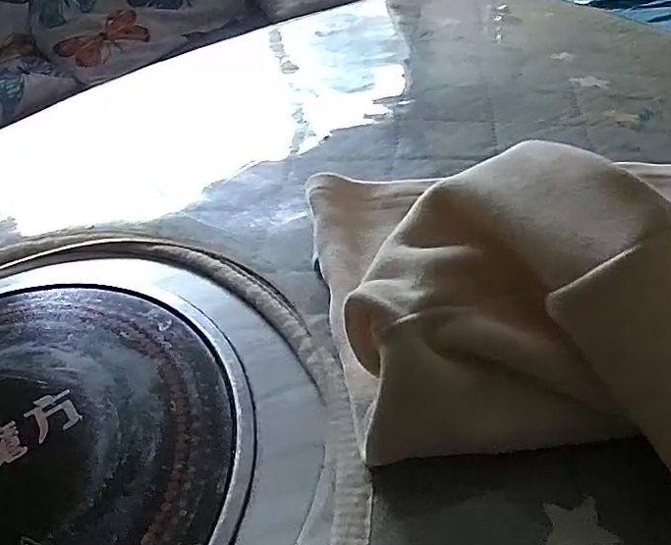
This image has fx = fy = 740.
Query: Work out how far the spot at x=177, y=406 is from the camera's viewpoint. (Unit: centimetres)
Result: Approximately 26.1 cm
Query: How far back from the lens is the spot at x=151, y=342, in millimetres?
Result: Approximately 293 mm
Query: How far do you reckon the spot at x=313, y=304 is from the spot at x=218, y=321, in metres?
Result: Approximately 0.040 m
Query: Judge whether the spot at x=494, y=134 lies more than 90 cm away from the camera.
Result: No
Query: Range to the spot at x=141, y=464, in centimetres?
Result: Approximately 23.9 cm
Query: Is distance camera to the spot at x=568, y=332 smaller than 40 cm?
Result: Yes
